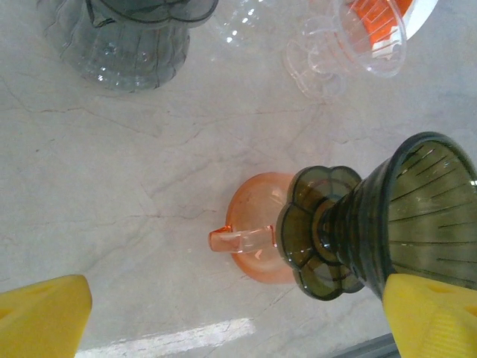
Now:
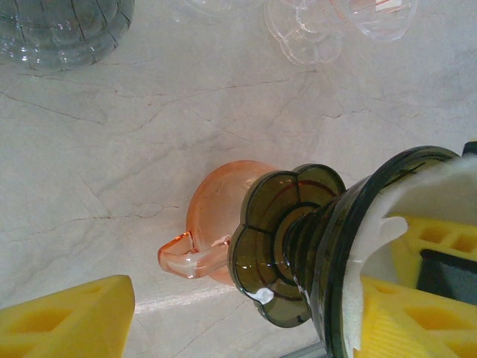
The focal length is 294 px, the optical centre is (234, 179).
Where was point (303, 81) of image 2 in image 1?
[315, 112]
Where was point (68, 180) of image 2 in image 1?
[128, 182]
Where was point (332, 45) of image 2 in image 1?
[337, 84]
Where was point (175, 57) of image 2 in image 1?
[215, 87]
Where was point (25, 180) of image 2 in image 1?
[95, 179]
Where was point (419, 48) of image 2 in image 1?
[408, 90]
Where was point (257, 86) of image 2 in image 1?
[279, 113]
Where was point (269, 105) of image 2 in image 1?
[288, 130]
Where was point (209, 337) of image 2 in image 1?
[240, 336]
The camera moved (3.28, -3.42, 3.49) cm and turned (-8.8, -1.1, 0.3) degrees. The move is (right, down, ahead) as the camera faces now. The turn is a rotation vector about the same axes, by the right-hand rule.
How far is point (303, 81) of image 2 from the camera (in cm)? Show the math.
In image 1: (315, 112)
Lens distortion: small
Corrected for the turn = (315, 112) rotated by (8.8, 1.1, -0.3) degrees = (325, 61)
Shift in x = 325 - 303 = 22 px
Pixels from centre = 325 - 234 = 91 px
Depth = (focal length * move right - pixels from centre * move ahead) / shift = (294 * 3.28 - 91 * 3.49) / 22 = (964.32 - 317.59) / 22 = 646.73 / 22 = 29.4 cm
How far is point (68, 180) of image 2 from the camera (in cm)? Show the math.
In image 1: (128, 182)
Lens distortion: small
Corrected for the turn = (128, 182) rotated by (8.8, 1.1, -0.3) degrees = (133, 137)
Shift in x = 133 - 68 = 65 px
Pixels from centre = 133 - 234 = -101 px
Depth = (focal length * move right - pixels from centre * move ahead) / shift = (294 * 3.28 - (-101) * 3.49) / 65 = (964.32 - (-352.49)) / 65 = 1316.81 / 65 = 20.3 cm
